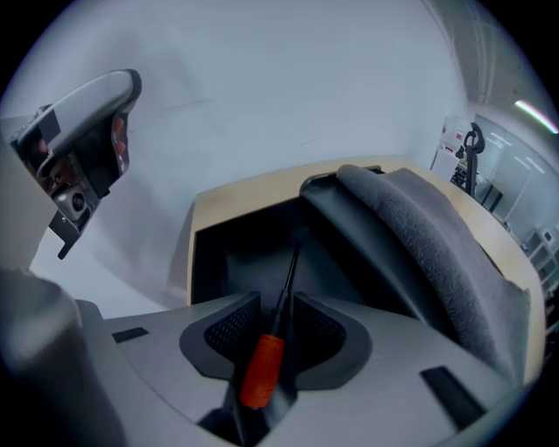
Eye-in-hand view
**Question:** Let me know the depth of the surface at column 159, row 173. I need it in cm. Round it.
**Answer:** Estimated at 25 centimeters.

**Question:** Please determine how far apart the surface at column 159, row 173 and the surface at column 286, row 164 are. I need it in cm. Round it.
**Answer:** About 35 centimeters.

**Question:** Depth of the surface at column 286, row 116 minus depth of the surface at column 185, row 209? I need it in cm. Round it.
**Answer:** Looks like -5 centimeters.

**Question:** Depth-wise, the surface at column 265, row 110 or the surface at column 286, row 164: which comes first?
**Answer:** The surface at column 265, row 110 is nearer the lens.

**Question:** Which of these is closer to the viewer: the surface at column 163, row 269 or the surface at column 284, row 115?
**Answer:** The nearer one is the surface at column 284, row 115.

